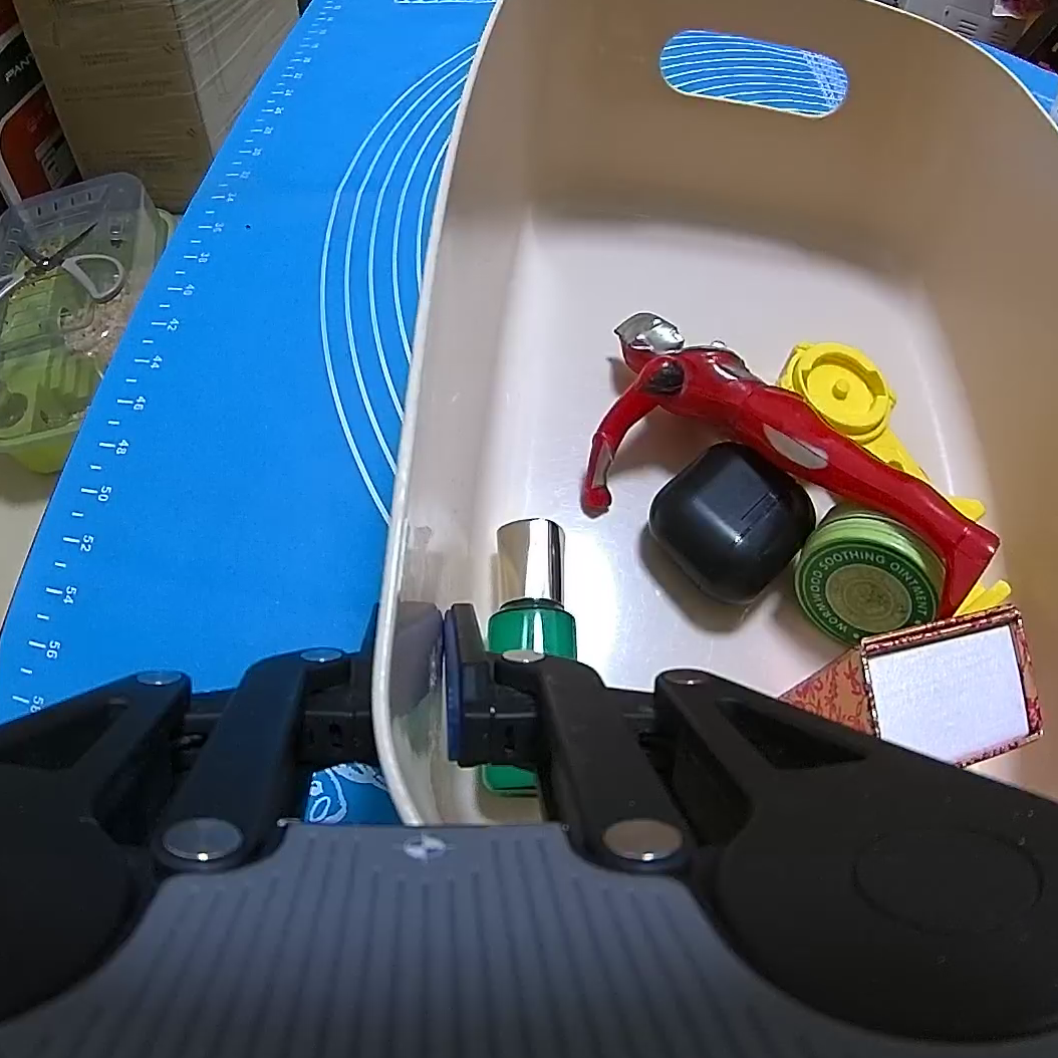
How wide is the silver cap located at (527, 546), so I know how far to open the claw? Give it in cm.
1.9 cm
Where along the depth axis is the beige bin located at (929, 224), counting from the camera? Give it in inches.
10.3 in
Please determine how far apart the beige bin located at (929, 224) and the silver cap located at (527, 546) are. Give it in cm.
23.2 cm
